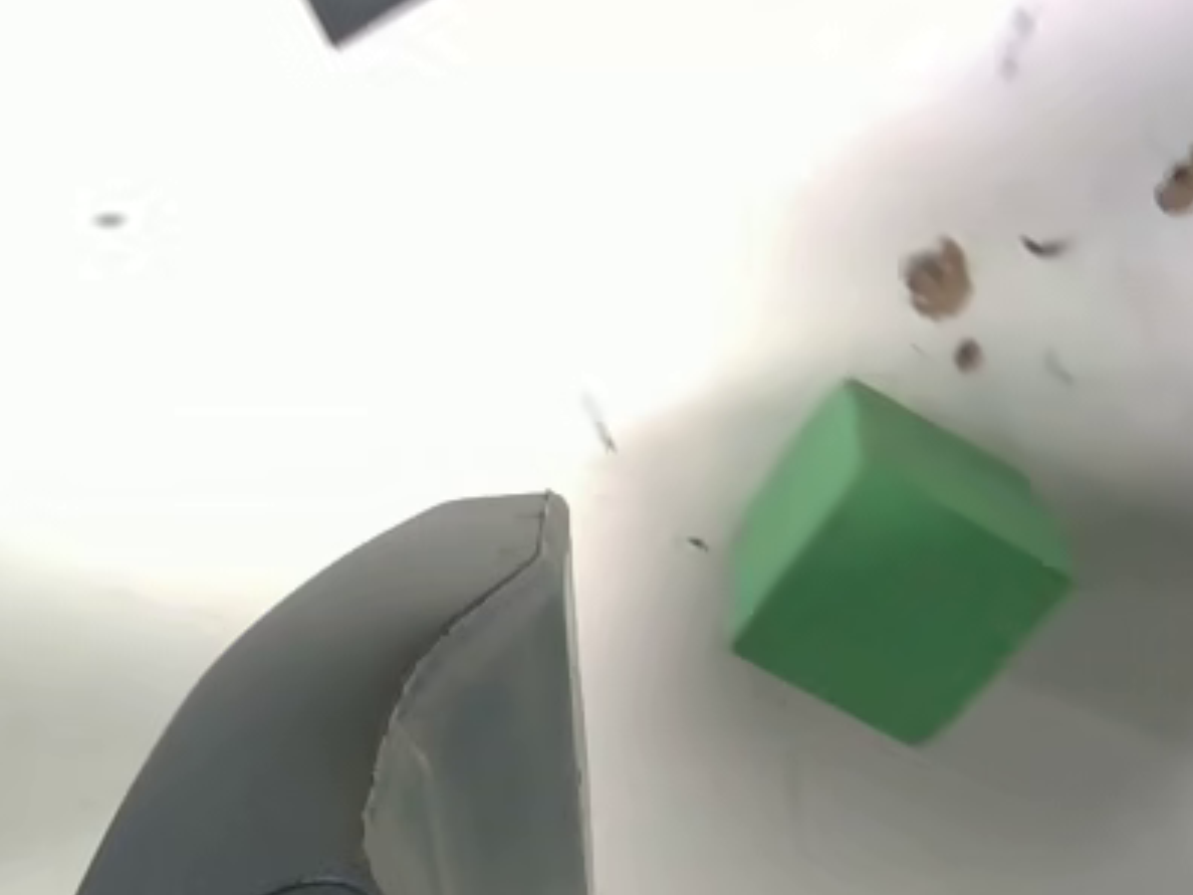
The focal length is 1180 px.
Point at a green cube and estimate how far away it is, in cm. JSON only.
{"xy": [899, 555], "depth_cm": 18.3}
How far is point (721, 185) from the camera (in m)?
0.196
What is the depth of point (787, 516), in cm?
20.0
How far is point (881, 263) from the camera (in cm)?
19.9
